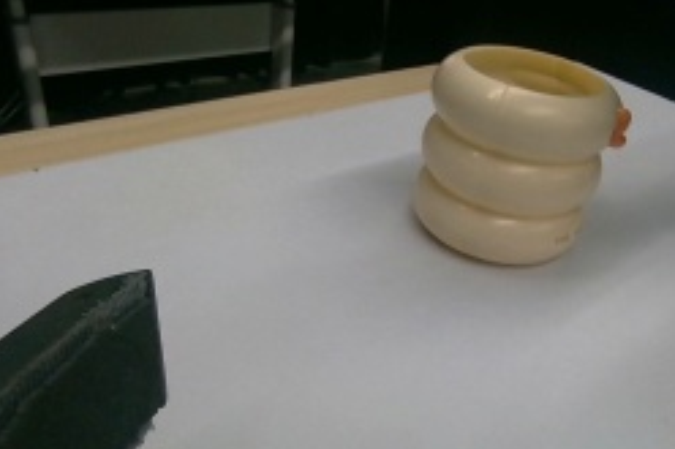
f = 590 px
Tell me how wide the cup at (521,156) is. around 9.7 cm
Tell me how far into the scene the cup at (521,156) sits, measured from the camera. around 29.5 cm
